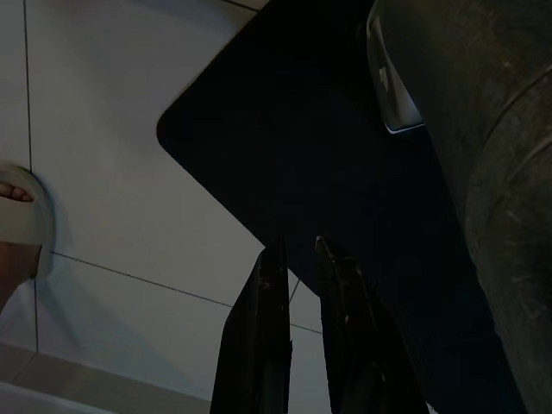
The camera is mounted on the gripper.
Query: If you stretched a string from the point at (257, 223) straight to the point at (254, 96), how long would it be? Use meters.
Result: Roughly 0.146 m in a straight line.
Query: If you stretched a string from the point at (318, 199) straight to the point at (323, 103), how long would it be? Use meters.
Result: Roughly 0.105 m in a straight line.
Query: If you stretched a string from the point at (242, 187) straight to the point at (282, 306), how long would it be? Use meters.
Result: Roughly 0.329 m in a straight line.
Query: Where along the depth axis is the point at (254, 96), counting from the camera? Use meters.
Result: Somewhere near 0.359 m.
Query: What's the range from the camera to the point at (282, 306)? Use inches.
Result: Looks like 2.9 in.
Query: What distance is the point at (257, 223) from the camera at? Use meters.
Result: The camera is 0.414 m from the point at (257, 223).
